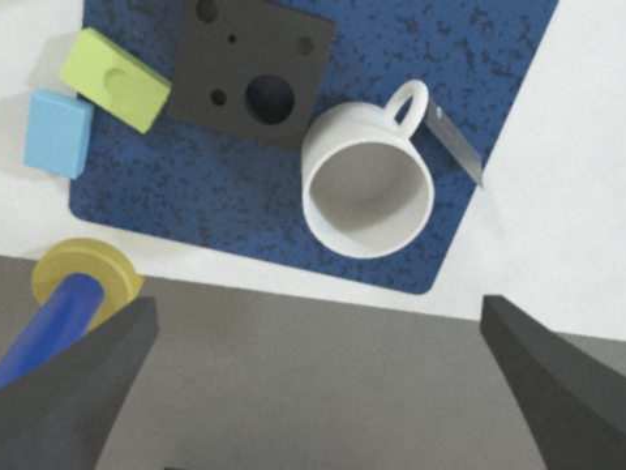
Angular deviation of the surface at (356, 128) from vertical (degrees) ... 0 degrees
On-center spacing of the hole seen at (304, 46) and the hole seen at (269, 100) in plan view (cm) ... 5 cm
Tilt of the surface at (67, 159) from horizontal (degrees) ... 0 degrees
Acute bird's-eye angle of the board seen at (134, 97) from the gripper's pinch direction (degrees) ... 37 degrees
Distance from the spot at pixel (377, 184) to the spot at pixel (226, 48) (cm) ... 17 cm
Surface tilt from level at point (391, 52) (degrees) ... 0 degrees
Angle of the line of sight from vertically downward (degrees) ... 27 degrees
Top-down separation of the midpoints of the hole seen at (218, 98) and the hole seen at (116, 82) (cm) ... 8 cm
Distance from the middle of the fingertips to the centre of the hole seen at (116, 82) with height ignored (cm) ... 14 cm
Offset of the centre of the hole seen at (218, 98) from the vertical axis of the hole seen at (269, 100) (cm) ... 4 cm
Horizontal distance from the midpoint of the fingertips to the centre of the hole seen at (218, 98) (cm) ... 6 cm
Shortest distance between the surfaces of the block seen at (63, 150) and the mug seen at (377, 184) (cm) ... 17 cm
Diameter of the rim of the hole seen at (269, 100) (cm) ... 4 cm
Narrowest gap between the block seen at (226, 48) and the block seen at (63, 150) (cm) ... 7 cm
